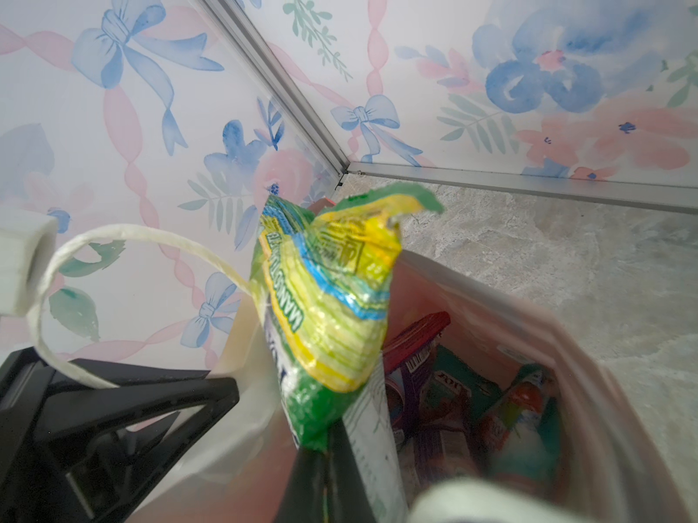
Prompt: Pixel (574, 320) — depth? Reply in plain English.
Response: The camera is separated from pixel (574, 320) by 31.1 cm.

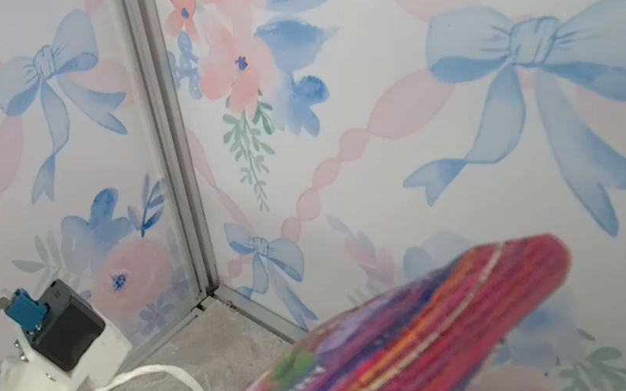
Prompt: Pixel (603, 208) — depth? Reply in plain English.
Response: The camera is separated from pixel (603, 208) by 46.1 cm.

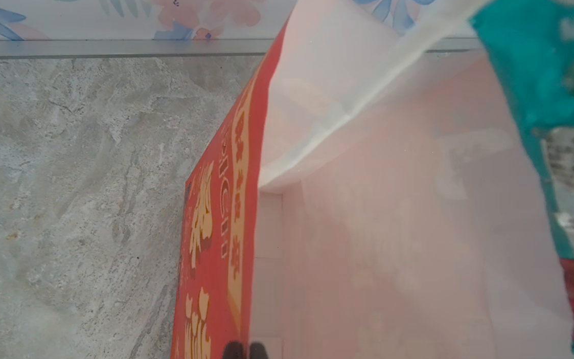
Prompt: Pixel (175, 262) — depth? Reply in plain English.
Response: The camera is separated from pixel (175, 262) by 34.8 cm.

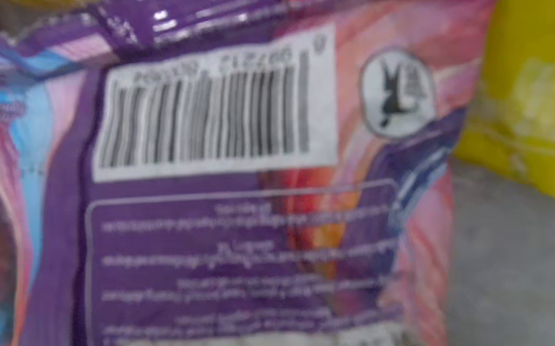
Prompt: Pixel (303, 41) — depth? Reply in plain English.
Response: The camera is separated from pixel (303, 41) by 6.2 cm.

